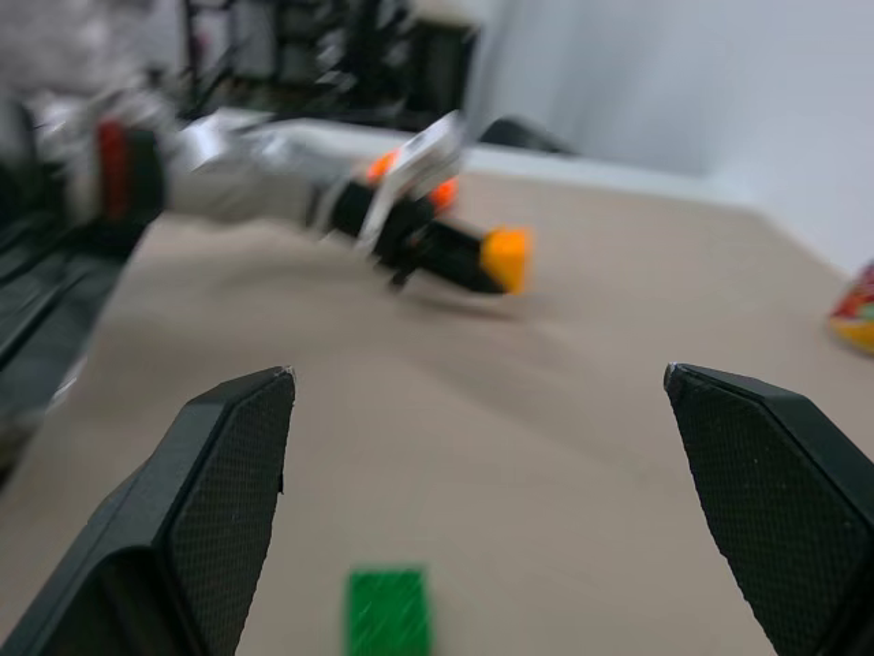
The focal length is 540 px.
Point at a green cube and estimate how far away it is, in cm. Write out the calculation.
Position in the image: (387, 604)
Edges: (347, 612), (428, 612)
Span in pixels = 428 - 347 = 81 px
Real span ≈ 2.9 cm
Depth = focal length * real span / span in pixels = 540 * 2.9 / 81 = 19.3 cm
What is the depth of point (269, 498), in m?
0.085
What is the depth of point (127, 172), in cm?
32.8
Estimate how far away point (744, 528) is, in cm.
7.8
